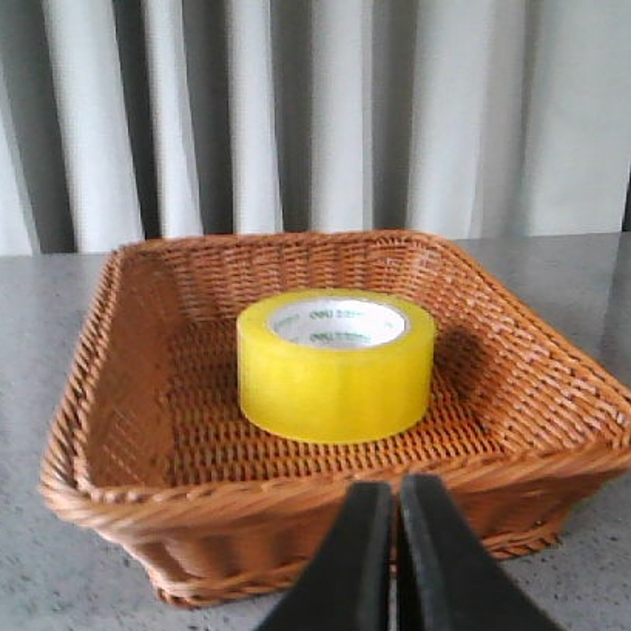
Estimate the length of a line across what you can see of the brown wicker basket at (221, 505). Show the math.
Real size ≈ 24.1 cm
Edge pixels: (50, 443), (585, 357)
Size in pixels = √((585 − 50)² + (443 − 357)²) = 542 px
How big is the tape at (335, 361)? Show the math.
Real size ≈ 10.4 cm
Edge pixels: (238, 366), (431, 366)
Size in pixels = 431 − 238 = 193 px
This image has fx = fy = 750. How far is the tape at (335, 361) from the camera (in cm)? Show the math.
Distance from the camera = focal length × real size ÷ size in pixels = 750 × 10.4 ÷ 193 = 40.4 cm
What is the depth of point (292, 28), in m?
0.717
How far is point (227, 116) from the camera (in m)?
0.737
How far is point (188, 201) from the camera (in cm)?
73.5
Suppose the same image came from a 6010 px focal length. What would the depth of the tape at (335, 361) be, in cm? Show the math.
Distance from the camera = focal length × real size ÷ size in pixels = 6010 × 10.4 ÷ 193 = 323.9 cm
